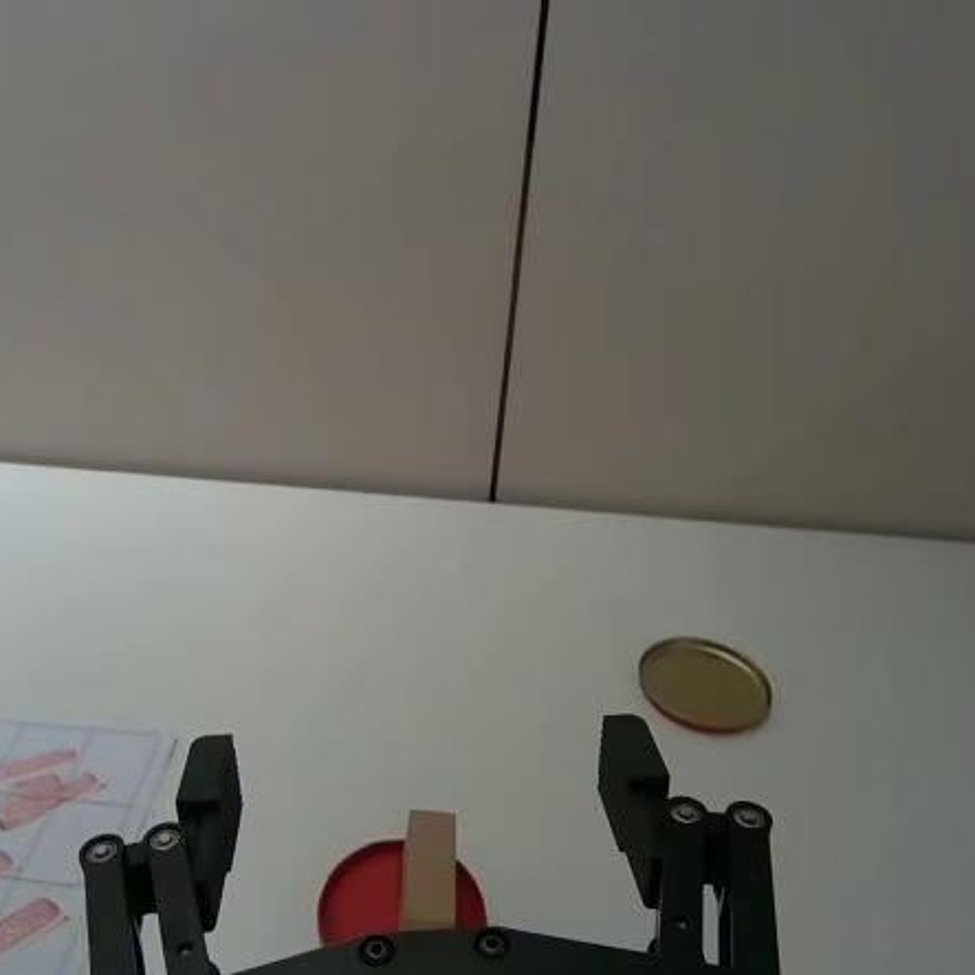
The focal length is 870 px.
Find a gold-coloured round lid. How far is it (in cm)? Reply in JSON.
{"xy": [709, 687], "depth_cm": 42.7}
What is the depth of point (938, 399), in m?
0.49
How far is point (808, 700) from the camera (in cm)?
42.7
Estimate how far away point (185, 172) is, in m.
0.47
